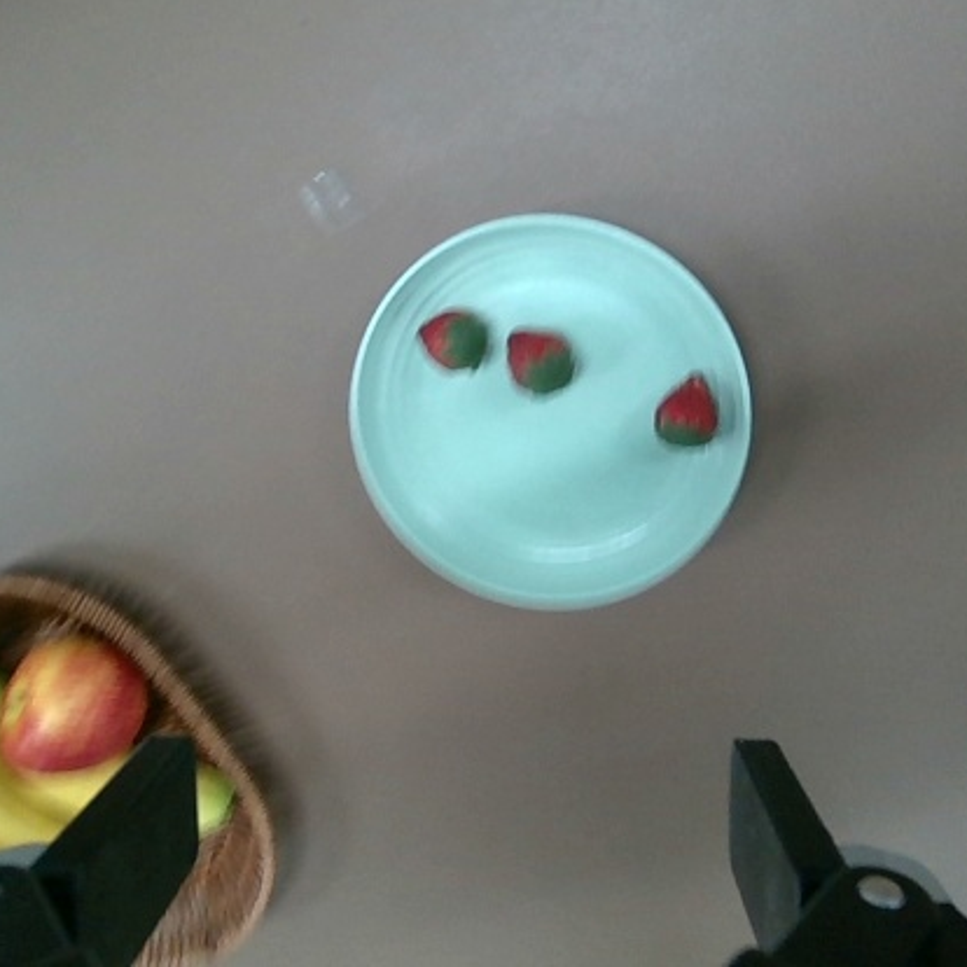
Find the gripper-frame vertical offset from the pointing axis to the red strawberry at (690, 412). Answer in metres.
0.041 metres up
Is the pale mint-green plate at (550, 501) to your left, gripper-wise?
no
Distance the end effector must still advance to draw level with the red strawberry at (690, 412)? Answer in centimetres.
27.1 centimetres
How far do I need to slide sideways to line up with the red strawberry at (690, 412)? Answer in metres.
0.089 metres right
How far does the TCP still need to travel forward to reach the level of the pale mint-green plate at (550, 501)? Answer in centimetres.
31.3 centimetres
